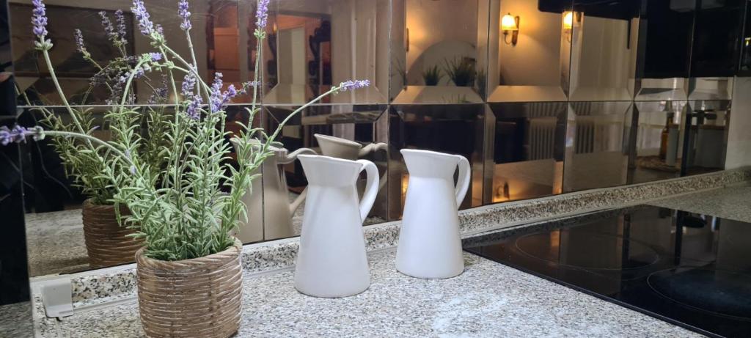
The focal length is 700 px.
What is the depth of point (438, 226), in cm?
120.5
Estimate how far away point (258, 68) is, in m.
1.212
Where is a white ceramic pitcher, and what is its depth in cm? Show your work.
Position in the image: (335, 228)
Edges: (329, 296), (339, 159)
Span in pixels = √((339 − 329)² + (296 − 159)²) = 137 px
Actual span ≈ 22.0 cm
Distance from the camera = focal length × actual span / span in pixels = 700 × 22.0 / 137 = 112.4 cm
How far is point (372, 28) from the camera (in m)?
1.362
